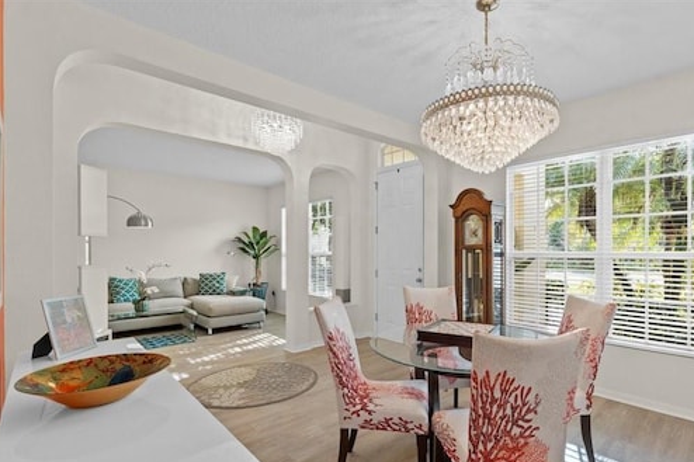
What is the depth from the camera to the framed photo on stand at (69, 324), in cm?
175.6
